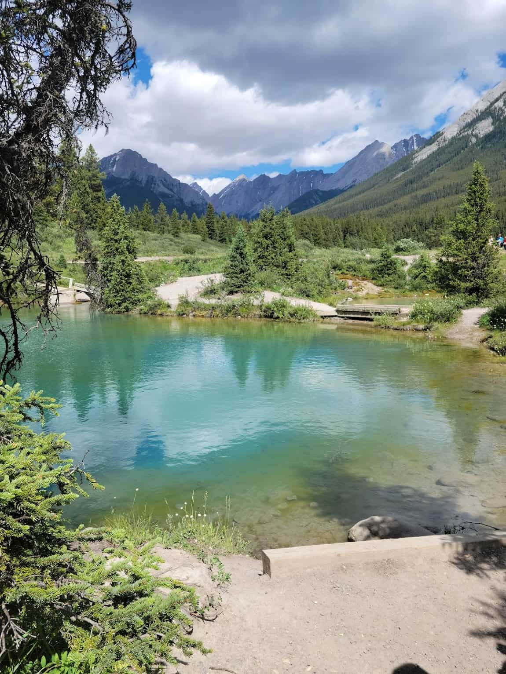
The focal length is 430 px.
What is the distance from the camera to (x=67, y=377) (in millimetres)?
16297

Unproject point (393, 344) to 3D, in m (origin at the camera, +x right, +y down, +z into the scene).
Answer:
(7.68, 0.43, 23.22)

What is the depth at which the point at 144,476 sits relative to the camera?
29.0 feet

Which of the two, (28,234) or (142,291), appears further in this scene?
(142,291)

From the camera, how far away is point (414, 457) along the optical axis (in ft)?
31.4

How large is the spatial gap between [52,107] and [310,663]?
5.75m

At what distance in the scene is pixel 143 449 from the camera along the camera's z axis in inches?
407

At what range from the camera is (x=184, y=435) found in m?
11.1

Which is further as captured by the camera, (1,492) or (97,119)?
(97,119)

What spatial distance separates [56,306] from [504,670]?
548cm

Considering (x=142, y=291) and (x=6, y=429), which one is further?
(x=142, y=291)

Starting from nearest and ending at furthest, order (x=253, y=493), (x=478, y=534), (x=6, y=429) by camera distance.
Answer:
(x=6, y=429), (x=478, y=534), (x=253, y=493)

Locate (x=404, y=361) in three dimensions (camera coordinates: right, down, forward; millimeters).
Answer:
(6821, 1112, 19188)

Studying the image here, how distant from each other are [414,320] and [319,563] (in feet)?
81.0

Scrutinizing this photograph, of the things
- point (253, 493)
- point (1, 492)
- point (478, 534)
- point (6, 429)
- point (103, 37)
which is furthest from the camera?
point (253, 493)

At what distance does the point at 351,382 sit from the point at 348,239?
68.5m

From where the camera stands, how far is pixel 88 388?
15211mm

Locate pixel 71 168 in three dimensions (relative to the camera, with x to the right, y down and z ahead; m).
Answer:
(-2.01, -1.87, 4.71)

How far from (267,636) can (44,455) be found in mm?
2700

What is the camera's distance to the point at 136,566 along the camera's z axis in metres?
3.06

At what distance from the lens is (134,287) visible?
122 feet

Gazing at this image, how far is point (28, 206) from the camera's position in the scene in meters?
4.06

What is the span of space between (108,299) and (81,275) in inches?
496
